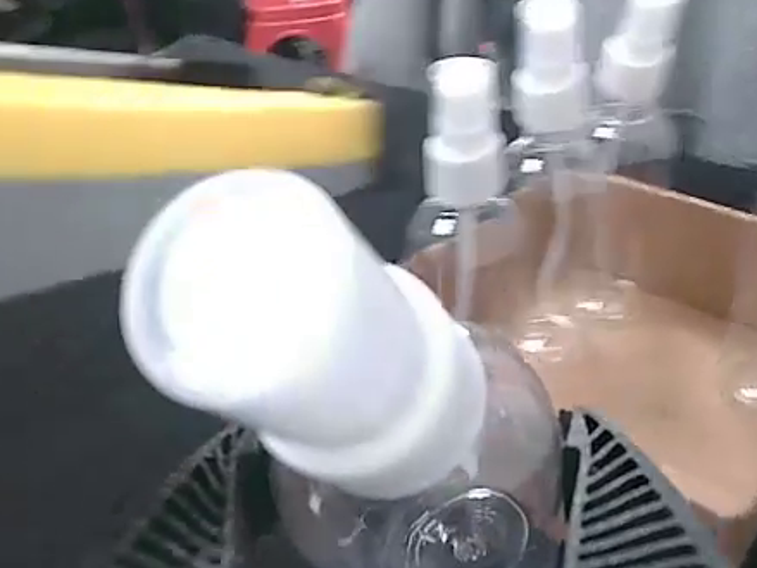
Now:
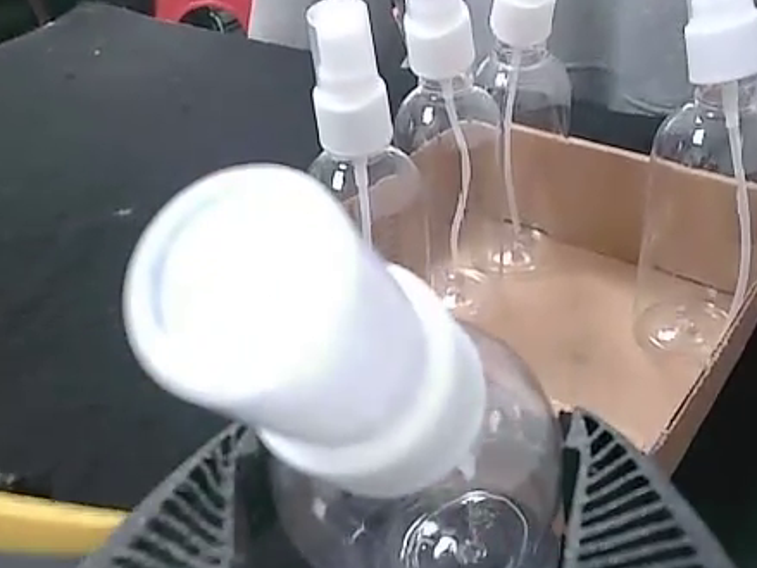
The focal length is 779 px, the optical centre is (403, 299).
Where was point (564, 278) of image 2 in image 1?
[653, 330]
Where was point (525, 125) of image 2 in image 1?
[625, 177]
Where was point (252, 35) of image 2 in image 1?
[345, 69]
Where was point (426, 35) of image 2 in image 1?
[539, 91]
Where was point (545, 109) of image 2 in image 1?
[648, 163]
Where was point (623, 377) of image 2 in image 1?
[712, 434]
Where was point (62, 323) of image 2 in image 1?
hidden
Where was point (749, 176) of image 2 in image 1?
out of view
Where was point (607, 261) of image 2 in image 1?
[698, 315]
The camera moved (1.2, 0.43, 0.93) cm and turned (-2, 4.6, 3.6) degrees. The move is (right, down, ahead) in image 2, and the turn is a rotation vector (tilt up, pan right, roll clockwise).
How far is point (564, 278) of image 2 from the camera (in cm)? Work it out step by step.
Same point in image 1: (653, 330)
Lens distortion: small
Corrected for the turn = (653, 330) rotated by (2, -4.6, -3.6) degrees = (586, 289)
Shift in x = 586 - 564 = 22 px
Pixels from centre = 586 - 403 = 183 px
Depth = (focal length × move right - pixels from centre × move ahead) / shift = (779 × 1.2 - 183 × 0.93) / 22 = (934.8 - 170.19) / 22 = 764.61 / 22 = 34.8 cm
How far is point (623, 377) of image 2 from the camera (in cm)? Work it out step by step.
Same point in image 1: (712, 434)
Lens distortion: small
Corrected for the turn = (712, 434) rotated by (2, -4.6, -3.6) degrees = (647, 386)
Shift in x = 647 - 623 = 24 px
Pixels from centre = 647 - 403 = 244 px
Depth = (focal length × move right - pixels from centre × move ahead) / shift = (779 × 1.2 - 244 × 0.93) / 24 = (934.8 - 226.92) / 24 = 707.88 / 24 = 29.5 cm
